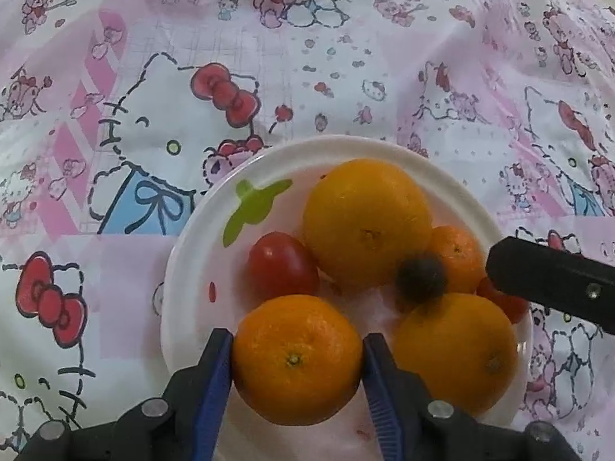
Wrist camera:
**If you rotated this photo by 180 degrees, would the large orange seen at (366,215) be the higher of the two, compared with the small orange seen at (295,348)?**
No.

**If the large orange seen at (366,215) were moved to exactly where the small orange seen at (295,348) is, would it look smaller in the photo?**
No.

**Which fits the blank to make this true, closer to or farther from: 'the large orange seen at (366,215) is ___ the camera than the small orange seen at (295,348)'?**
Farther from.

